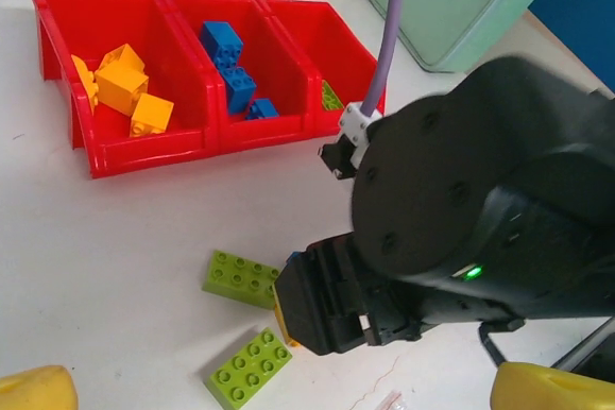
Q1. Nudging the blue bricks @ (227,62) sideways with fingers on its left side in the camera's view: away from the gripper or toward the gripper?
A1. Toward the gripper

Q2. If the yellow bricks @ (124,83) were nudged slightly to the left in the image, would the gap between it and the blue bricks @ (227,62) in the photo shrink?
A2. No

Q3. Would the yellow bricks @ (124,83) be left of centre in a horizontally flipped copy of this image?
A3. No

